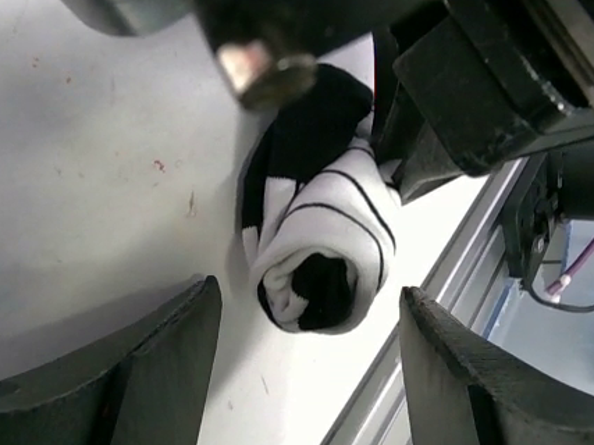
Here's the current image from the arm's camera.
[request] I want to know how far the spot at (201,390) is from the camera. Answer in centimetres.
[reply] 13.3 centimetres.
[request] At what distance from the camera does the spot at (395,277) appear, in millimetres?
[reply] 241 millimetres.
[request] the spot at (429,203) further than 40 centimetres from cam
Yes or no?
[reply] No.
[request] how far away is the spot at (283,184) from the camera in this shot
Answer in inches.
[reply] 6.1 inches.
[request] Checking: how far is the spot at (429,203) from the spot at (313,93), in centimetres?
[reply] 11.6 centimetres.
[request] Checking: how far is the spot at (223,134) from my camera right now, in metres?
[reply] 0.156 metres.
